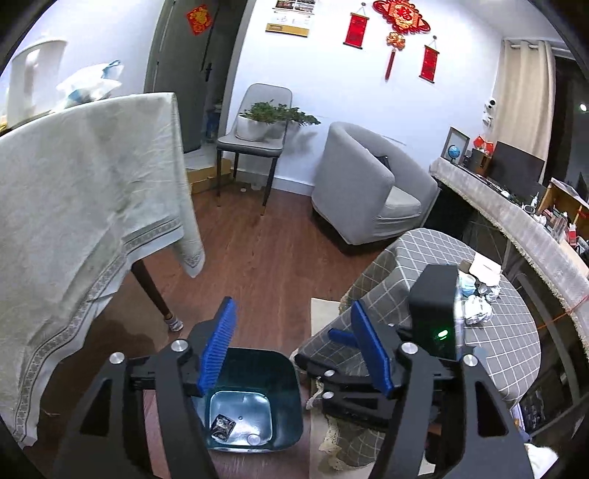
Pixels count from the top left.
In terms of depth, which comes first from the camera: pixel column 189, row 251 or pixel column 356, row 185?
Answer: pixel column 189, row 251
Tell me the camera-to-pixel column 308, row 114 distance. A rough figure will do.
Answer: about 58 inches
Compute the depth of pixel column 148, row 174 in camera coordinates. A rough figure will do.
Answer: about 12 inches
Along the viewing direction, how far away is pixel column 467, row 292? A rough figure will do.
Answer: about 13 inches
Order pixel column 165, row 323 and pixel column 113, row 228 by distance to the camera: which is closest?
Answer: pixel column 113, row 228
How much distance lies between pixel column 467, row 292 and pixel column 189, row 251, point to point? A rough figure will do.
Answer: about 24 inches
